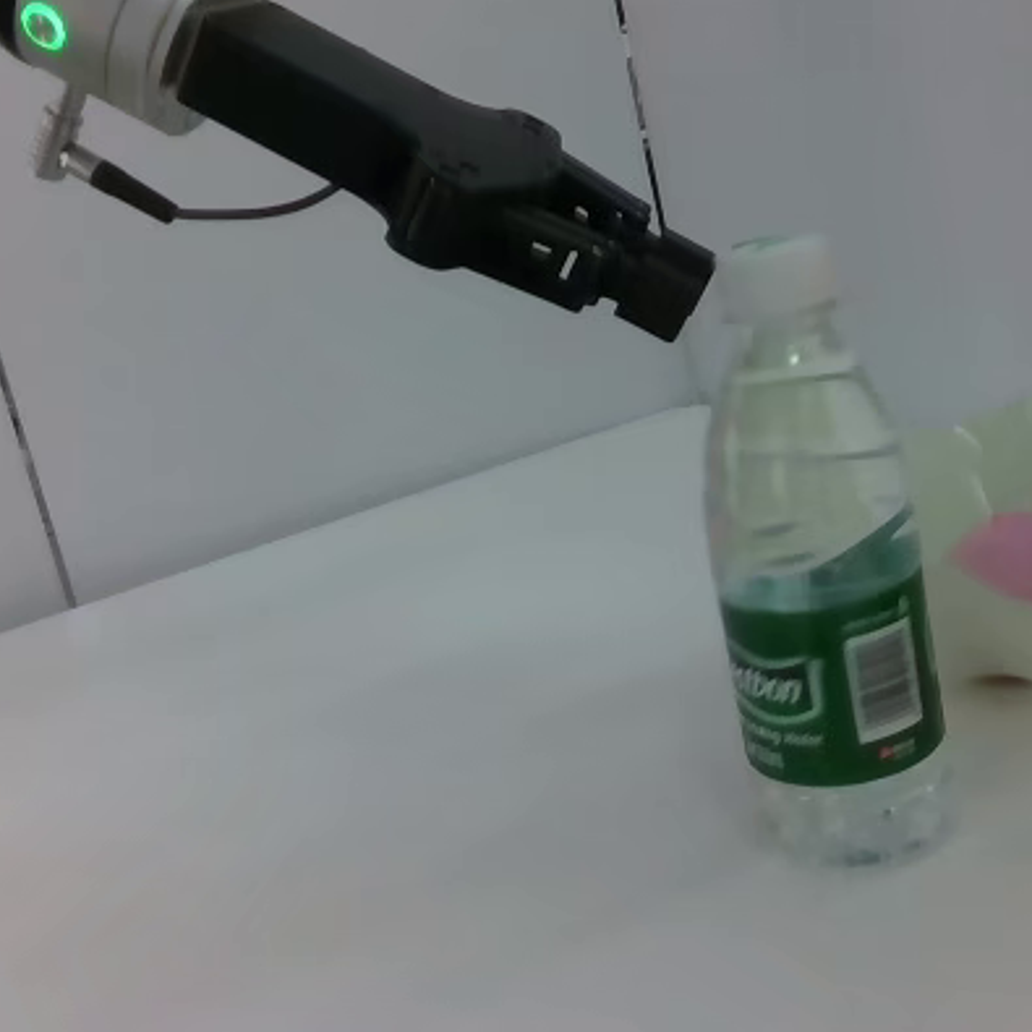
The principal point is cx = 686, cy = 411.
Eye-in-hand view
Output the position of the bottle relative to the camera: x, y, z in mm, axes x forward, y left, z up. (426, -35, -41)
